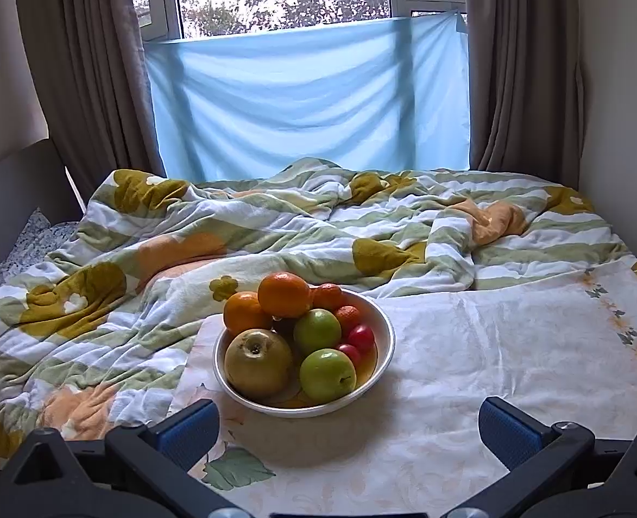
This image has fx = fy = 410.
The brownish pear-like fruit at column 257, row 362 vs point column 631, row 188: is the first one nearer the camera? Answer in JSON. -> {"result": true}
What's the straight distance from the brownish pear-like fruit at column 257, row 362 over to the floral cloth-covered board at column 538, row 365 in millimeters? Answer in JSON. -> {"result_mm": 301}
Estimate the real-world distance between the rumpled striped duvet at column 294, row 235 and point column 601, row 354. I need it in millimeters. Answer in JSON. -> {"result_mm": 788}
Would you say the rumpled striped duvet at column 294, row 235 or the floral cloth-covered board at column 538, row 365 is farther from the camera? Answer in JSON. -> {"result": "rumpled striped duvet"}
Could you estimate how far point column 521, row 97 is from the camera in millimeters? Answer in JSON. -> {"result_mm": 1297}
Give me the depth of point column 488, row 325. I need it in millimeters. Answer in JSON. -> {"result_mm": 453}
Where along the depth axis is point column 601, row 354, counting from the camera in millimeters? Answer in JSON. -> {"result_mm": 381}
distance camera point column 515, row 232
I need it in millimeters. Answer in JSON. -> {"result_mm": 998}
